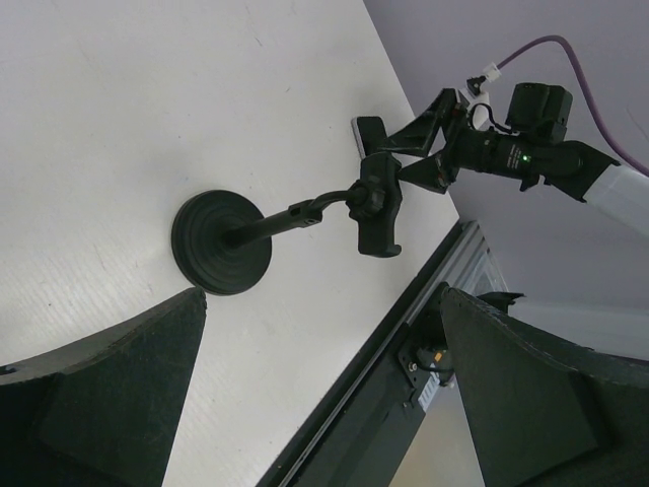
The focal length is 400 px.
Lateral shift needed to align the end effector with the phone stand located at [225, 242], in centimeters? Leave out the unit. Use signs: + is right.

-10.4

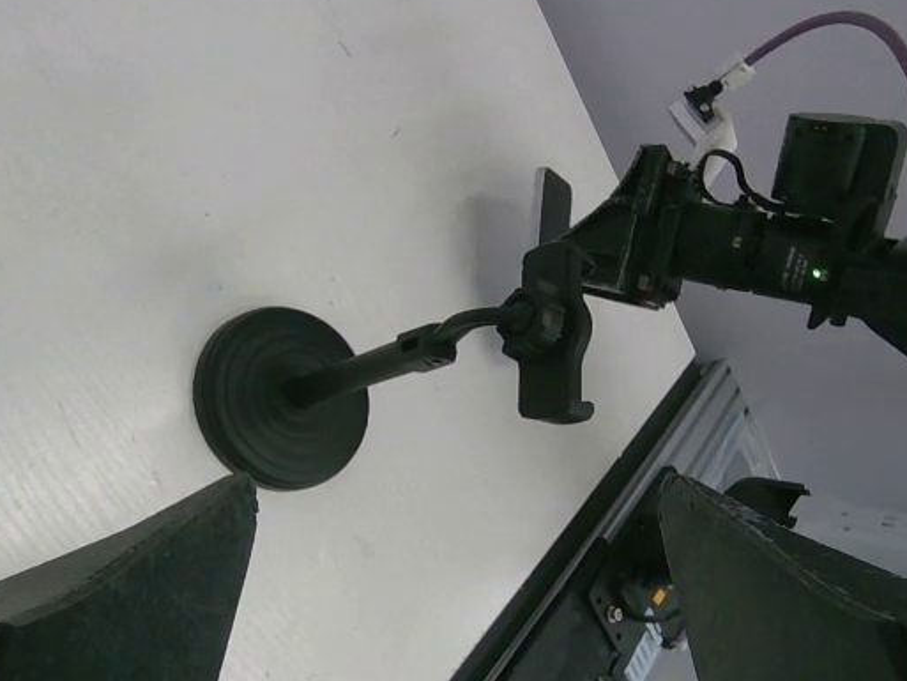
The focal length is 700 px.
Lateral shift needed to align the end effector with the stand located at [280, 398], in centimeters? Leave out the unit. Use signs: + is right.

-10.8

